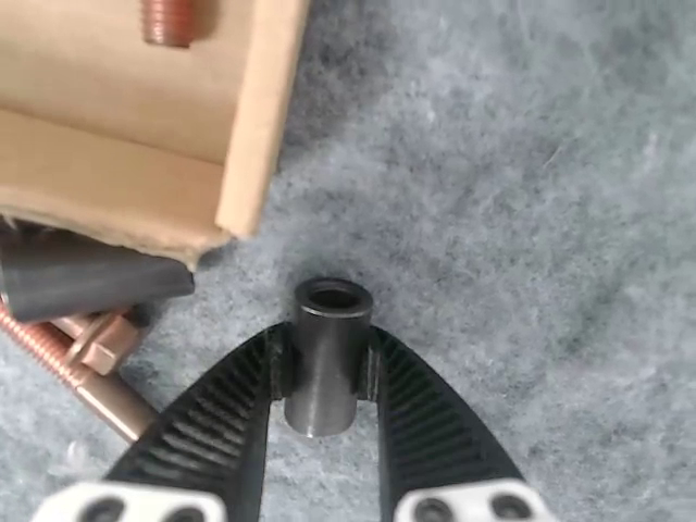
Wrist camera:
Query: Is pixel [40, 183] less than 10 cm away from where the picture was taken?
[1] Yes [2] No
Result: [1]
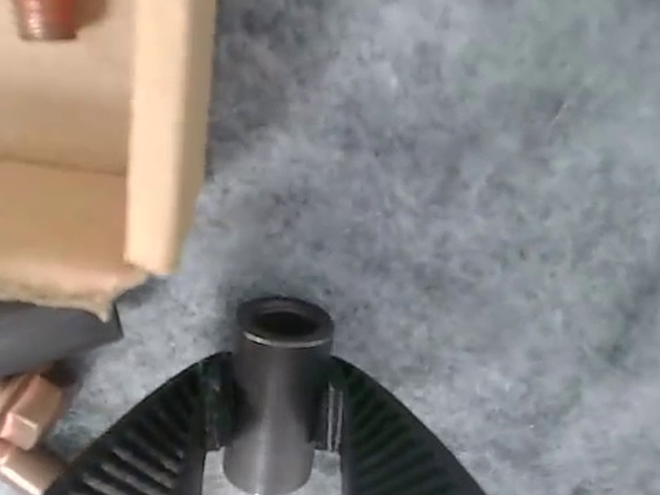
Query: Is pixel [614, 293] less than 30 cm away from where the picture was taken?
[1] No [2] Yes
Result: [2]
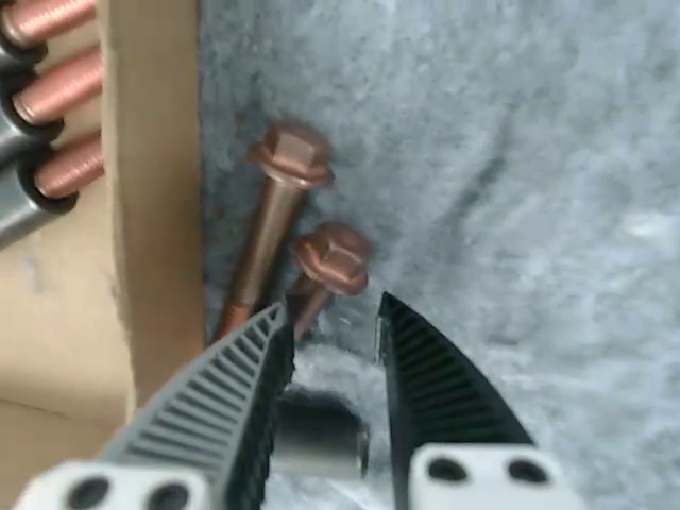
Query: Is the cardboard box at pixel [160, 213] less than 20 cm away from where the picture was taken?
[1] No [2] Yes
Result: [2]
